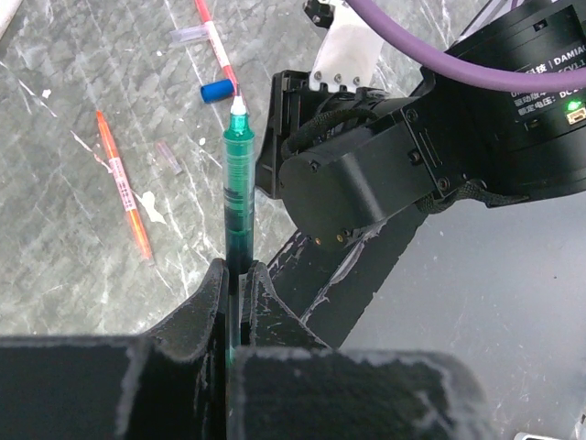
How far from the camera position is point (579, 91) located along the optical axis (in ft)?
0.54

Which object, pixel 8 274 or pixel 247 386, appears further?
pixel 8 274

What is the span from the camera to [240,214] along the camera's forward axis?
124 mm

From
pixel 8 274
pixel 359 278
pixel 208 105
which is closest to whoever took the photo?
pixel 8 274

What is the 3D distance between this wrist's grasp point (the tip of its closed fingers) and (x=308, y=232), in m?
0.08

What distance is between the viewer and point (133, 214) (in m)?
0.34

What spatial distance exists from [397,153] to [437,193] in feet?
0.10

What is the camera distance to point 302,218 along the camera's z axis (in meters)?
0.22

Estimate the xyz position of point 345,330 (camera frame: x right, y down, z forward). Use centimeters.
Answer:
(5.6, 11.9, 43.0)

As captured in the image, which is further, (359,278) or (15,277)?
(359,278)

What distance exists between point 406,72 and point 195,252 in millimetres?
361

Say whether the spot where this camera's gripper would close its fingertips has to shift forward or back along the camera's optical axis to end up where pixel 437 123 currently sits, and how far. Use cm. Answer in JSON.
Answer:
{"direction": "forward", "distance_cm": 5.2}

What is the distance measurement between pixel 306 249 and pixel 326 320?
77 mm

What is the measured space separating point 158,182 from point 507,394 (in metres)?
0.51

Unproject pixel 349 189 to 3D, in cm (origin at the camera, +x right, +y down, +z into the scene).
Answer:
(2.5, -1.4, 18.1)

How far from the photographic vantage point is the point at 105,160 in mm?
342

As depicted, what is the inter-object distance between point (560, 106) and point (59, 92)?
14.16 inches

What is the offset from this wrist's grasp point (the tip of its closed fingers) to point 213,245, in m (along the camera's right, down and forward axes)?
(-0.059, 0.006, 0.231)

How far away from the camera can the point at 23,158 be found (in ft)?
1.02

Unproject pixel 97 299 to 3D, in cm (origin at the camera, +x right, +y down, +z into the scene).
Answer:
(-16.8, 6.8, 32.6)

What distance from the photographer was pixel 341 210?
188 mm

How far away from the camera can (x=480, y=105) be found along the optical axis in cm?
18.8

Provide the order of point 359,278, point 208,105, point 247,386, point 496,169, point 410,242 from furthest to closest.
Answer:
1. point 410,242
2. point 359,278
3. point 208,105
4. point 496,169
5. point 247,386

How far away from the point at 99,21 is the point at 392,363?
16.57 inches

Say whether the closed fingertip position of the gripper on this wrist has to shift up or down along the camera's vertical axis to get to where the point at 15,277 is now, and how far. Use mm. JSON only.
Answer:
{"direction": "down", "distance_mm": 28}

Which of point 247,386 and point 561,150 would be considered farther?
point 561,150

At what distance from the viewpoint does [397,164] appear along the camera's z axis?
19.0 centimetres
